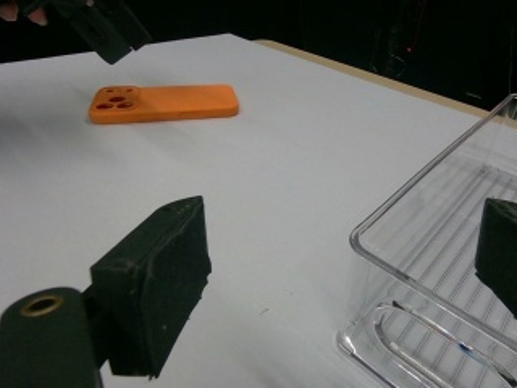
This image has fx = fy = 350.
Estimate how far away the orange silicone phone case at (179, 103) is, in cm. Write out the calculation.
Actual span ≈ 15.0 cm
Edges: (91, 105), (238, 103)
Span in pixels = √((238 - 91)² + (105 - 103)²) = 147 px
Distance from the camera = focal length · actual span / span in pixels = 350 · 15.0 / 147 = 35.7 cm
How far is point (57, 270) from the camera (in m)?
0.21
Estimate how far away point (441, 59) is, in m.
1.96
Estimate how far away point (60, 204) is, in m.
0.26
